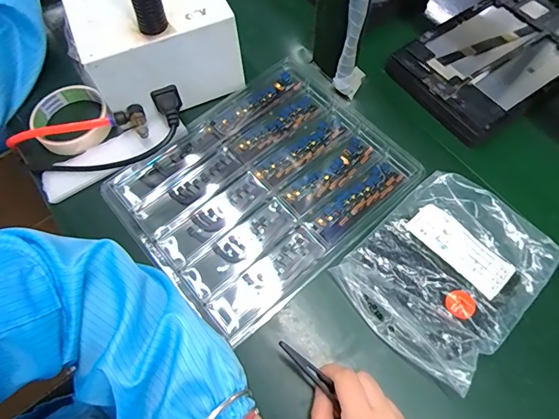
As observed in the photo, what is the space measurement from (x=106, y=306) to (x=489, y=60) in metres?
0.496

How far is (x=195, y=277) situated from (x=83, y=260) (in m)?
0.107

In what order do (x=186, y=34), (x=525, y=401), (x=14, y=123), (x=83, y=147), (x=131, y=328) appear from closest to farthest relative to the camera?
(x=131, y=328) → (x=525, y=401) → (x=186, y=34) → (x=83, y=147) → (x=14, y=123)

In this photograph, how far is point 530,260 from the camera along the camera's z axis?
0.361 meters

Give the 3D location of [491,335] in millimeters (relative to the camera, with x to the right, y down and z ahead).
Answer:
(185, 110, 345)

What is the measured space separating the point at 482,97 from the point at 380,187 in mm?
161

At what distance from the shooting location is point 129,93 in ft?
1.391

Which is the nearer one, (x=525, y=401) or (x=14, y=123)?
(x=525, y=401)

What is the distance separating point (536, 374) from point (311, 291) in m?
0.207

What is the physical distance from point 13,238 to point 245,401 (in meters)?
0.222

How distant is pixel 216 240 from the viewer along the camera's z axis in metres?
0.394

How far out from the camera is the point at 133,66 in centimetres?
40.0

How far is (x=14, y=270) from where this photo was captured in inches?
11.05

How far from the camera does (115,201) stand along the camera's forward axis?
42.5 cm

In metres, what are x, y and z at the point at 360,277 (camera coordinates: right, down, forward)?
(0.076, 0.064, 0.373)

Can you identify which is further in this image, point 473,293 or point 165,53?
point 165,53

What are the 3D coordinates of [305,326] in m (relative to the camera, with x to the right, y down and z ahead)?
(0.024, 0.107, 0.362)

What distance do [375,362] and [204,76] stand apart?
0.346 m

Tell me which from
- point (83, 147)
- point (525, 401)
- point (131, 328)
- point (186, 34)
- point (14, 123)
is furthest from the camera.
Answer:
point (14, 123)

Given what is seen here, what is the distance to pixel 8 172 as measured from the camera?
702 millimetres

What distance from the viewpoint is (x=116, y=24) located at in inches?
15.66

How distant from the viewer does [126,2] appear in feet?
1.328

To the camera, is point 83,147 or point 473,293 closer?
point 473,293
